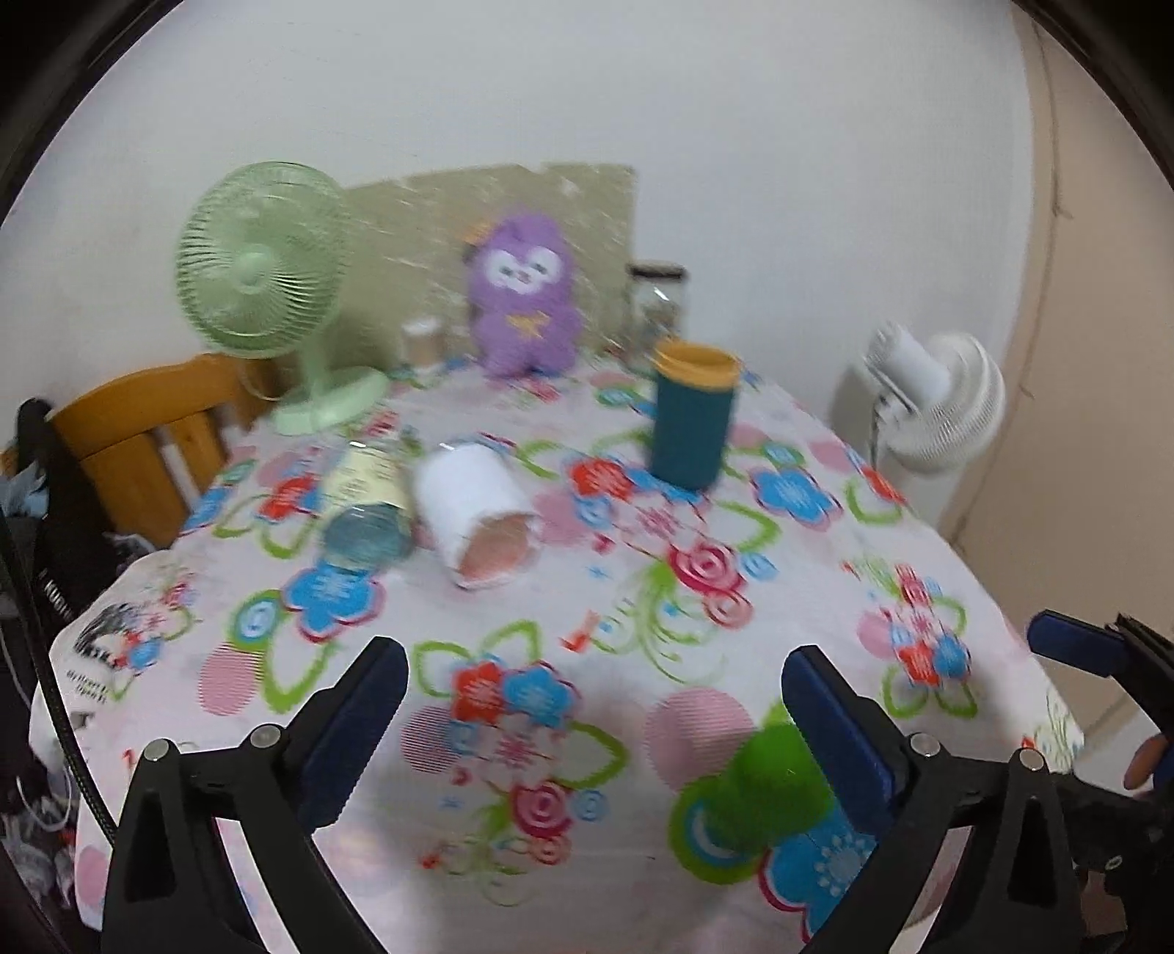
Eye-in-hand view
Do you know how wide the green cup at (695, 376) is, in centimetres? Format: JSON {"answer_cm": 5.7}
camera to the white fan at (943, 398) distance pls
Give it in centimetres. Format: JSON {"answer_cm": 58.2}
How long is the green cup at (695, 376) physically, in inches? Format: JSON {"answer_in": 4.6}
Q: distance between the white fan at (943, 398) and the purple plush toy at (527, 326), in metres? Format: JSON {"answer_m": 0.686}
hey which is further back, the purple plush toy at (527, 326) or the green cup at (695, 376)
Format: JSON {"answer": "purple plush toy"}
